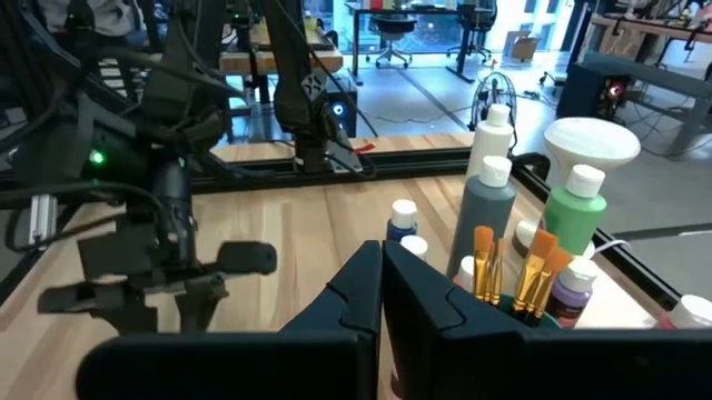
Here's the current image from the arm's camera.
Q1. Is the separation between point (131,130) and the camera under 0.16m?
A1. no

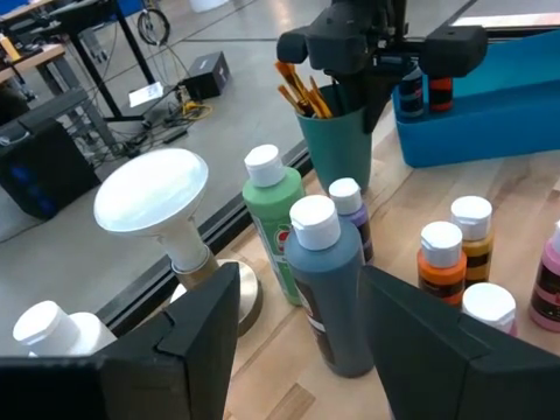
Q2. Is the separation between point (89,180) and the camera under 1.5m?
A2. no

